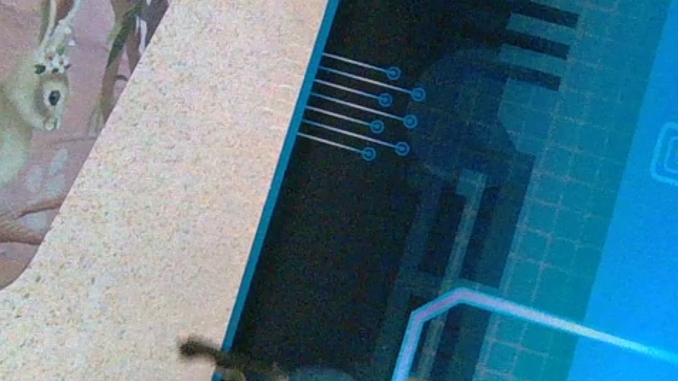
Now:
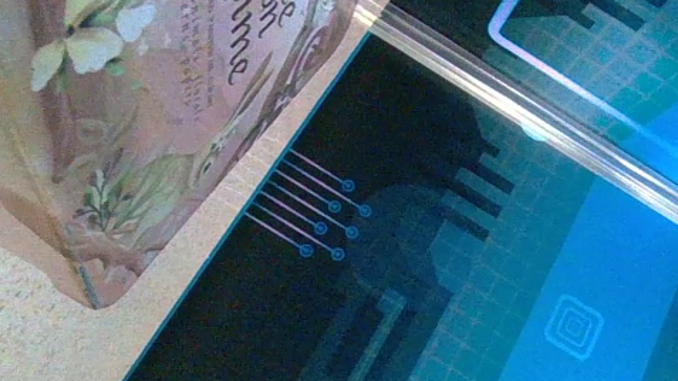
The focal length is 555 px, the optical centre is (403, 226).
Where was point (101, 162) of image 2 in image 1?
out of view
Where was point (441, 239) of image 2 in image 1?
[508, 101]
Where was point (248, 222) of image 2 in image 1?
[303, 141]
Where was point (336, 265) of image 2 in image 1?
[403, 160]
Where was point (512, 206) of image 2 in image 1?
[582, 40]
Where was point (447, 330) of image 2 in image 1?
[537, 197]
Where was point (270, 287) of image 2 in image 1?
[344, 201]
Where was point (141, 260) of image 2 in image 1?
[25, 228]
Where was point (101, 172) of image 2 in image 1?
out of view
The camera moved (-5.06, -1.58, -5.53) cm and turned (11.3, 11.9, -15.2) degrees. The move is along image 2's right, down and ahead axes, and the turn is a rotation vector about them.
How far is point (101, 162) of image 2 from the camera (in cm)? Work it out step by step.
Match in image 1: out of view, so can't triangulate
Depth by eye ≈ 12.8 cm
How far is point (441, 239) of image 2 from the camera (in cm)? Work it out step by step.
Match in image 1: (508, 101)
Lens distortion: small
With the camera's turn undone = (508, 101) rotated by (-11.3, -11.9, 15.2) degrees = (405, 229)
Shift in x = 405 - 441 = -36 px
Pixels from centre = 405 - 403 = 2 px
Depth = (focal length * move right - pixels from centre * move ahead) / shift = (555 * (-5.06) - 2 * (-5.53)) / (-36) = (-2808.3 - (-11.06)) / (-36) = -2797.24 / (-36) = 77.7 cm
